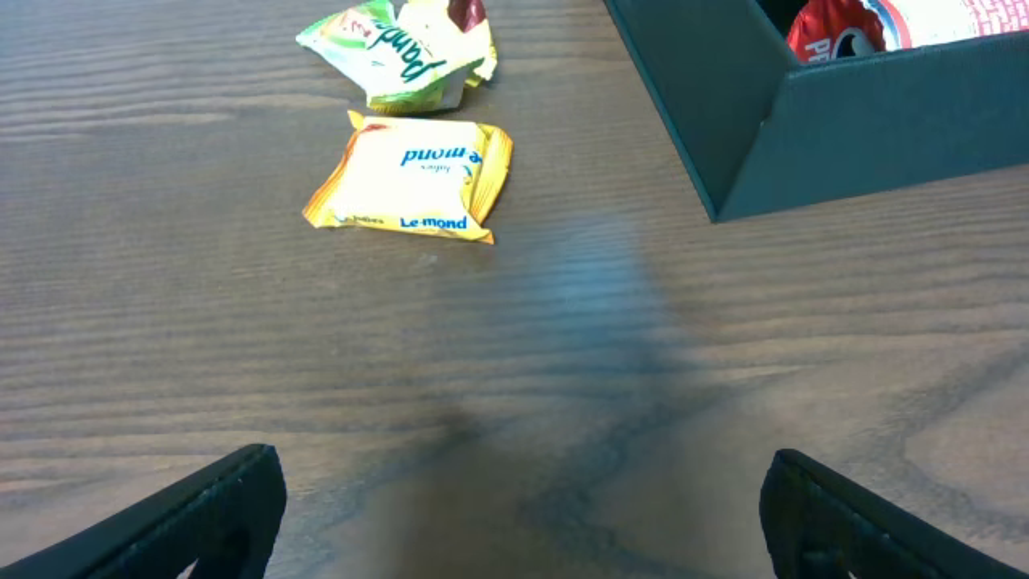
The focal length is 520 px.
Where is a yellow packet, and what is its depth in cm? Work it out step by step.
Pixel: (415, 179)
Endpoints: (336, 168), (501, 185)
Size in the image = √((501 - 336)² + (185 - 168)²) = 166 px
Actual size ≈ 7.1 cm
Depth = focal length × actual size / size in the image = 520 × 7.1 / 166 = 22.2 cm
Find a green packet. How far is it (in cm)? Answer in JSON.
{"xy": [412, 66], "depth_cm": 23.7}
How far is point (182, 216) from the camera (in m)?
0.242
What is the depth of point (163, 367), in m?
0.203
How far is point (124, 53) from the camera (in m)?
0.307
